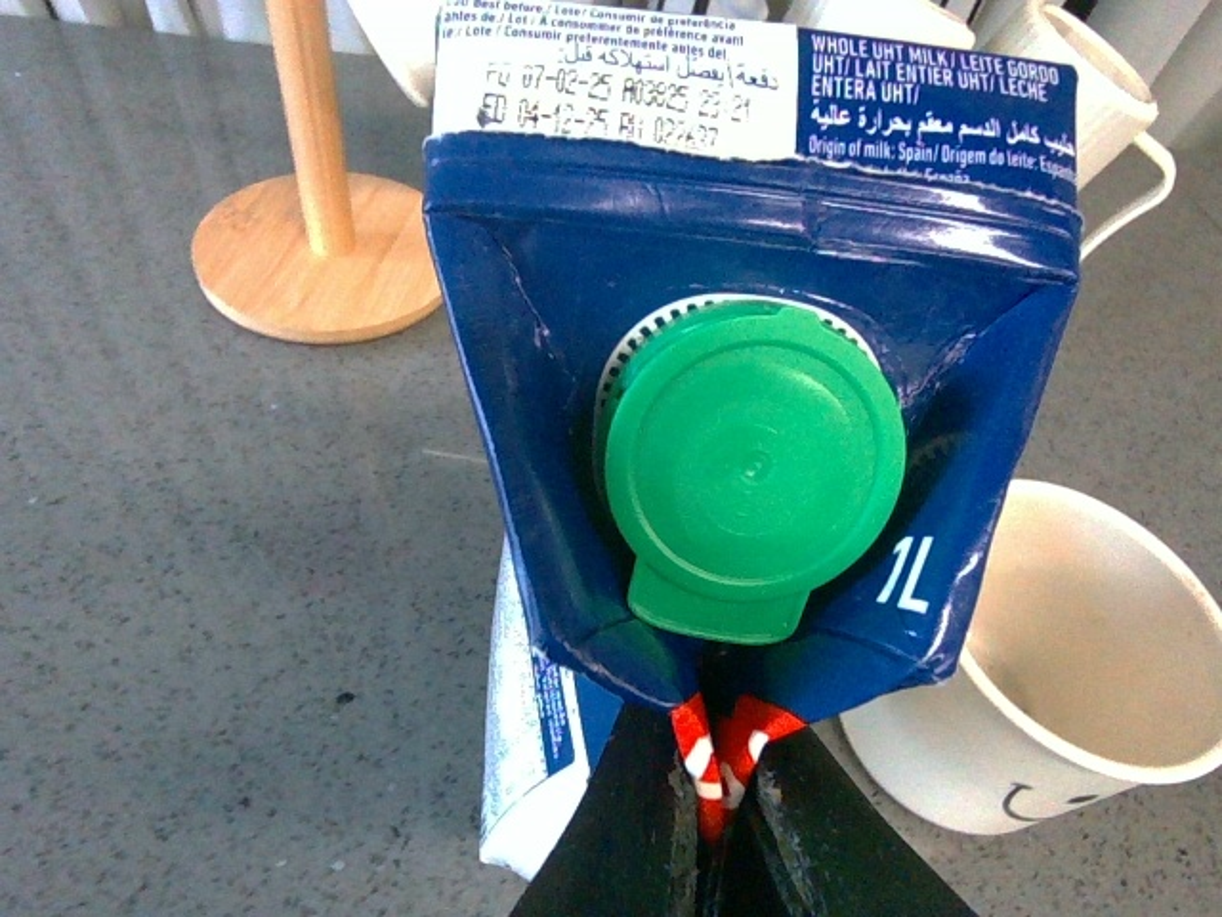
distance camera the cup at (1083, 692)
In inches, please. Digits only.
10.2
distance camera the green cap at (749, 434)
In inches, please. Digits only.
2.9
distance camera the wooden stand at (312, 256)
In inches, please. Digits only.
14.6
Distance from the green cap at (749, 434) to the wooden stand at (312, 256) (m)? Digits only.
0.352
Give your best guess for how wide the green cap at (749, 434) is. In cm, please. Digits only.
2.9
